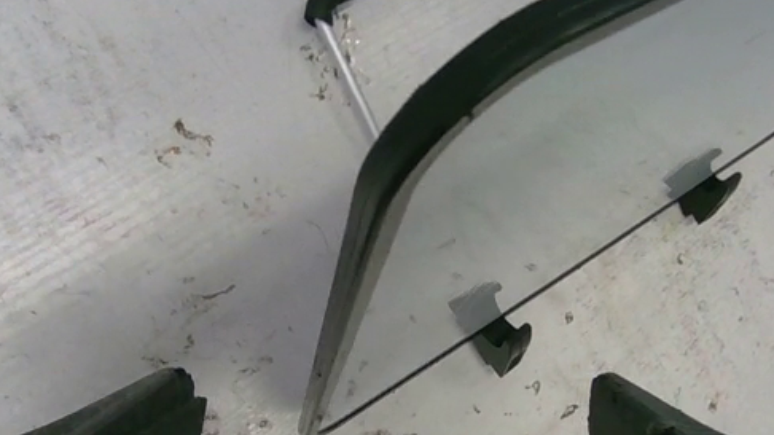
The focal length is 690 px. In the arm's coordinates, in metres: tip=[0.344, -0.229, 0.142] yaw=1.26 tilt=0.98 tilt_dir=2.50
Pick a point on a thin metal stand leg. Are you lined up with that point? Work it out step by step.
Thin metal stand leg: at (320, 26)
Spot straight below the gripper: (255, 355)
Error right in the picture ~ 0.021 m
Error up in the picture ~ 0.130 m
Picture right, in the arm's axes = (cos(yaw), sin(yaw)) = (cos(1.26), sin(1.26)) = (0.306, 0.952)
Picture up, in the arm's axes = (-sin(yaw), cos(yaw)) = (-0.952, 0.306)
Move = error right * picture right + error up * picture up = 0.021 * (0.306, 0.952) + 0.130 * (-0.952, 0.306) = (-0.117, 0.060) m
New position = tip + move = (0.344, -0.229) + (-0.117, 0.060) = (0.227, -0.169) m
Length of the move = sqrt((-0.117)**2 + 0.060**2) = 0.131 m
Lined up (within 0.02 m)? 0.131 >= 0.02, so no
